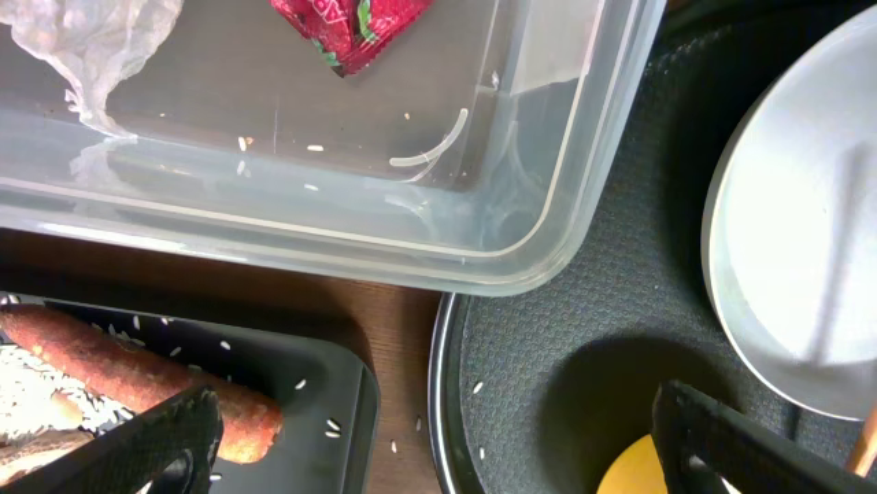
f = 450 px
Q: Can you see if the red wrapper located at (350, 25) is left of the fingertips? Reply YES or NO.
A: YES
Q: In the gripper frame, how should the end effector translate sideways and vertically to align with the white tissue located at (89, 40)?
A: 0.12 m to the left, then 0.07 m up
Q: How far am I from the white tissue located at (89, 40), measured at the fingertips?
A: roughly 0.18 m
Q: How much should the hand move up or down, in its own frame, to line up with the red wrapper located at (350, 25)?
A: 0.07 m up
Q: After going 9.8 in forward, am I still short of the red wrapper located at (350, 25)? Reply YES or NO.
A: NO
